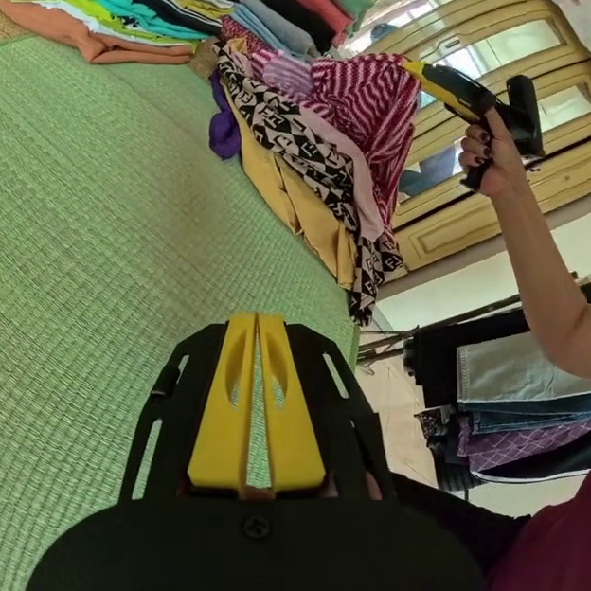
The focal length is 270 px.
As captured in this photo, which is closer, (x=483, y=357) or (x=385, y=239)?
(x=385, y=239)

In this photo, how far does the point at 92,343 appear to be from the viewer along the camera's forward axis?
0.548 ft

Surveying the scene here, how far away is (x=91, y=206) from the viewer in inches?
7.92

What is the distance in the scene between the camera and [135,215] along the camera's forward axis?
24.0 centimetres

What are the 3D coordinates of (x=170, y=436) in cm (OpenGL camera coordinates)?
(-3.4, -3.9, -6.2)

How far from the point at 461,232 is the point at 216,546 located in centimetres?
203.1

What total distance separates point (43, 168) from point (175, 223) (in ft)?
0.52

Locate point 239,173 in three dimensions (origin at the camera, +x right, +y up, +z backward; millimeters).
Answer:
(-88, 203, -411)

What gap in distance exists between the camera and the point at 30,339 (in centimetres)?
12.8

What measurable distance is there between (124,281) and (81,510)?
19.7 cm

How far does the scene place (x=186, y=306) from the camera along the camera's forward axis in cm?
25.1

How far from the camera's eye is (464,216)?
5.075 ft

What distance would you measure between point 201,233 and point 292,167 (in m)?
0.24

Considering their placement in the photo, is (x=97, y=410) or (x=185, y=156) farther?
(x=185, y=156)

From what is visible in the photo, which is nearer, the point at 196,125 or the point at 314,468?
the point at 314,468

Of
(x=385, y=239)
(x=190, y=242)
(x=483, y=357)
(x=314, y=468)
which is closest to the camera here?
(x=314, y=468)

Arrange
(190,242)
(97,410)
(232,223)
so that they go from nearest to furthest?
(97,410) → (190,242) → (232,223)

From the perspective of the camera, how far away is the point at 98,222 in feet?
0.67

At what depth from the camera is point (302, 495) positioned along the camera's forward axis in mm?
57

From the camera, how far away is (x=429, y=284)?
1.73m

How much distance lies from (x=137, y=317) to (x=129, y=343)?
2.5 centimetres

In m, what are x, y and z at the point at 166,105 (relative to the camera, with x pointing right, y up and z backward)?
(-0.194, 0.315, -0.337)
